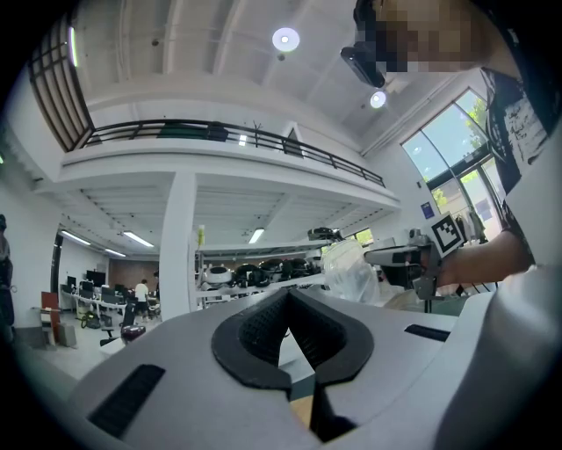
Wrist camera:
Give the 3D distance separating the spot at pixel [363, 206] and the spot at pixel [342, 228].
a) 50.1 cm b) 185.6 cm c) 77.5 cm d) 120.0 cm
b) 185.6 cm
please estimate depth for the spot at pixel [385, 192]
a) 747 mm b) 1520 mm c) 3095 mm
c) 3095 mm
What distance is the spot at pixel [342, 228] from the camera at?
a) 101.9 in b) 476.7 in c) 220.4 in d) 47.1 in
c) 220.4 in
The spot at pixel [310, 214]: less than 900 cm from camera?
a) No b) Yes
b) Yes
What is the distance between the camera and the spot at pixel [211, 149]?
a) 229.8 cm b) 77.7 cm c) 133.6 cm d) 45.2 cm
c) 133.6 cm
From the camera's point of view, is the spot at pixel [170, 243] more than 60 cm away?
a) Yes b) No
a) Yes
